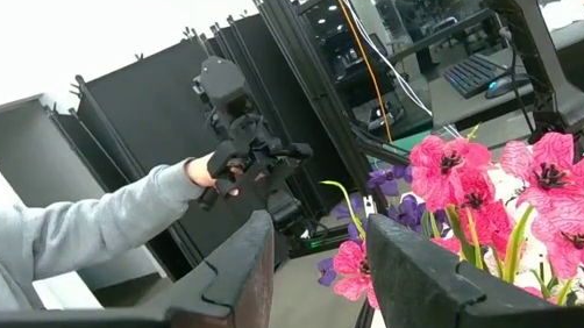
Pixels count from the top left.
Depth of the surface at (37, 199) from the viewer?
3.173 m.

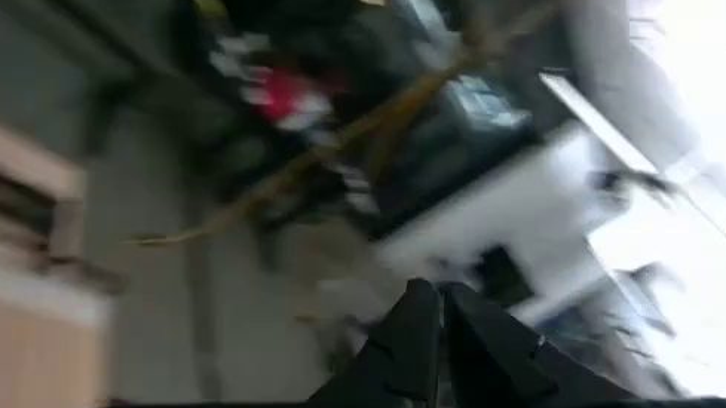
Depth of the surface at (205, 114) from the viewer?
3.501 m.

